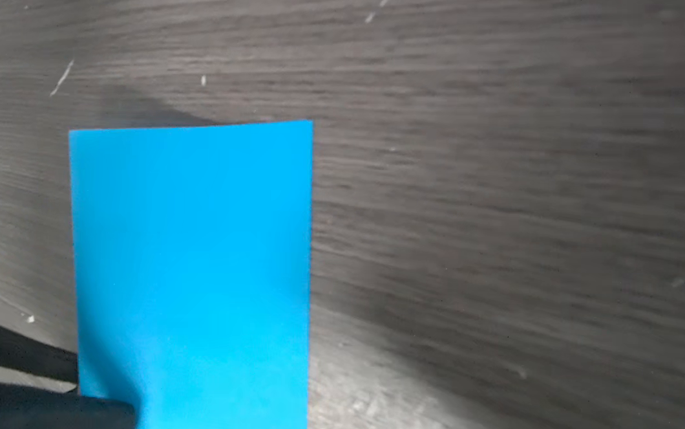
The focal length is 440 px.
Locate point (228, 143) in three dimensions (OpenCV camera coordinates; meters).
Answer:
(-0.036, -0.020, 0.129)

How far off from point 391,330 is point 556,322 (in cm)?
3.5

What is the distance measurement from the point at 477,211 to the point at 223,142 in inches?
2.80

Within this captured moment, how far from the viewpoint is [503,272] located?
0.11 m

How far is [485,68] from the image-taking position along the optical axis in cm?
10.6

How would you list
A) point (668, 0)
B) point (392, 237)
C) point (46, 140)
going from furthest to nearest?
1. point (46, 140)
2. point (392, 237)
3. point (668, 0)

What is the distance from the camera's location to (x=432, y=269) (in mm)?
114

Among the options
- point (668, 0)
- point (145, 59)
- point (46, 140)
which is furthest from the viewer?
point (46, 140)

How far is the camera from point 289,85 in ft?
0.41

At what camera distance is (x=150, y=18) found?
141 millimetres

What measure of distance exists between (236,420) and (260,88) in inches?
3.88

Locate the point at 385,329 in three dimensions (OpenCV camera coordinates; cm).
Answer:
(0.9, 2.8, 12.0)

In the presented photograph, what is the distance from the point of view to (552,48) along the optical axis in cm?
10.1

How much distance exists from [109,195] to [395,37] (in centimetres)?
10.1

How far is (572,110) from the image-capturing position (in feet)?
0.33

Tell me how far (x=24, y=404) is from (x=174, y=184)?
0.08m

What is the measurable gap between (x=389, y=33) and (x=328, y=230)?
0.05m

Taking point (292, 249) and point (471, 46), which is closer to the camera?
point (471, 46)

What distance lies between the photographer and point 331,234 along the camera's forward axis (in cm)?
12.3

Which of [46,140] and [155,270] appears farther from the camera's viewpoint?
[46,140]

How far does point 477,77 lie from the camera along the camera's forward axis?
0.11 meters

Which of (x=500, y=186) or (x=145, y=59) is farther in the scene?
(x=145, y=59)

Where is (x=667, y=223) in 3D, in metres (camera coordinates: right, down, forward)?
(0.057, 0.001, 0.098)
